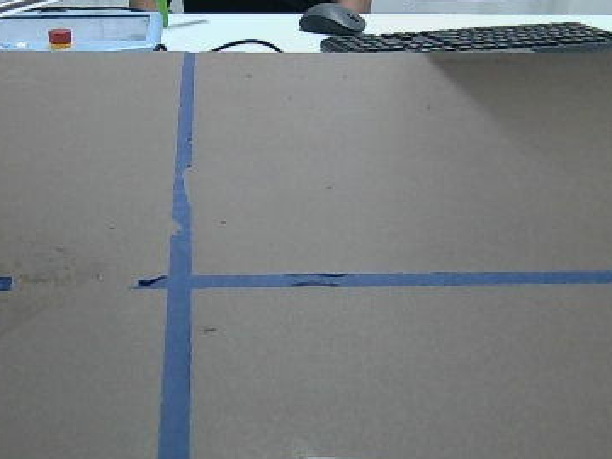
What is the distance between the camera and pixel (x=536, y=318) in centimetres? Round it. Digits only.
33
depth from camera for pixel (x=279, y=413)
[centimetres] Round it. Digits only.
26
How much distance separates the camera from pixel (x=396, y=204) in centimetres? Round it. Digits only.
42
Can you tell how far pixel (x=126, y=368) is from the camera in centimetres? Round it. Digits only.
28
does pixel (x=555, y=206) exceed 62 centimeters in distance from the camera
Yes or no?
no
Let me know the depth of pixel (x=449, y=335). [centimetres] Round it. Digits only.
31
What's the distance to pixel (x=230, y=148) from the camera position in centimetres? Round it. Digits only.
48
